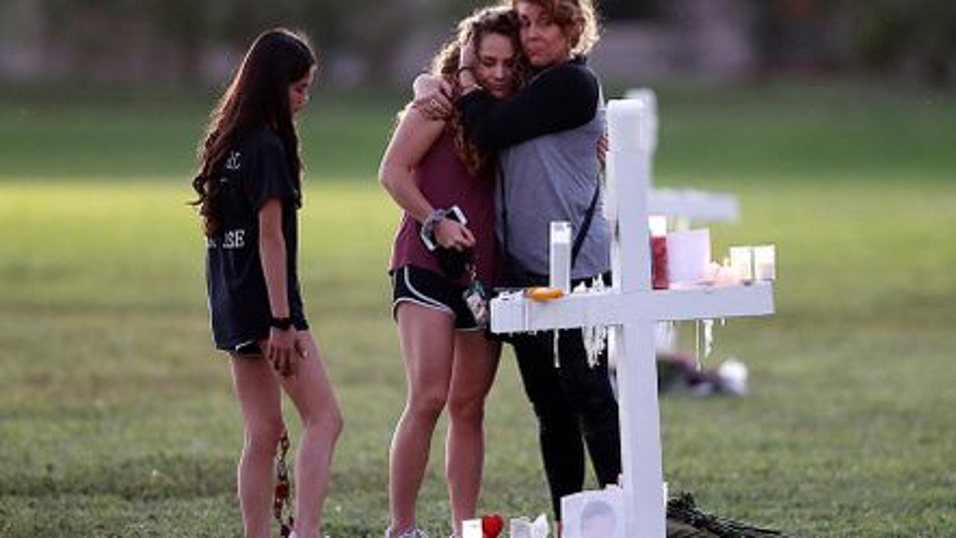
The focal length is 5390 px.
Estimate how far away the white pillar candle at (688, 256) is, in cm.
1668.7
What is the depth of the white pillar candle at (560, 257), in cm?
1623.4
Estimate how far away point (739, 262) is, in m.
16.547
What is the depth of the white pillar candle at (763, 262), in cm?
1651.6
